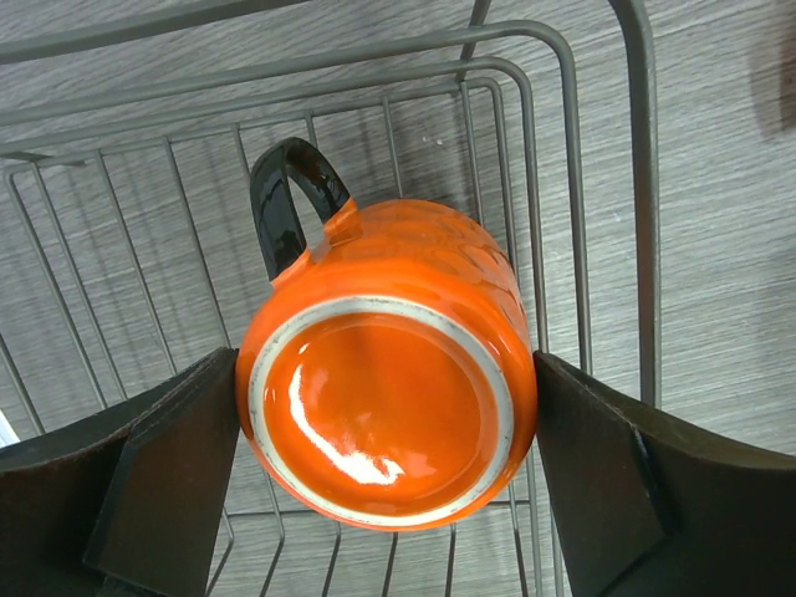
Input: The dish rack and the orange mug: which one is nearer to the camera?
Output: Looking at the dish rack and the orange mug, what sits nearer the lens is the orange mug.
